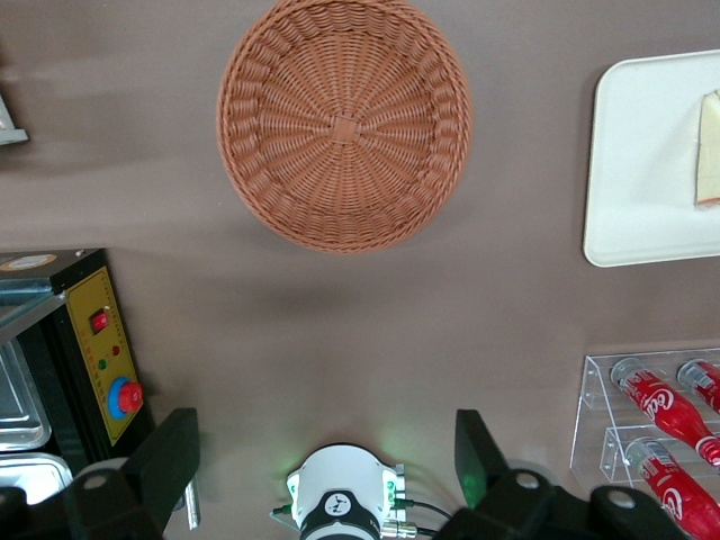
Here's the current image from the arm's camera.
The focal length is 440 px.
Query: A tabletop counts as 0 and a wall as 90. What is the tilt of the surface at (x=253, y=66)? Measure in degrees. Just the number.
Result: 59
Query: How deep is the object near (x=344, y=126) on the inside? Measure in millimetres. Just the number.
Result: 47
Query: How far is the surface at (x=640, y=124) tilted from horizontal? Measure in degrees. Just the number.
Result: 1
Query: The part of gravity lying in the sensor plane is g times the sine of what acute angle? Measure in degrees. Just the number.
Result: 20
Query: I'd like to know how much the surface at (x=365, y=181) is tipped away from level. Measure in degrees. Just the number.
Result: 1
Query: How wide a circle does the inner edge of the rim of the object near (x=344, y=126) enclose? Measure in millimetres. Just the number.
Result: 274
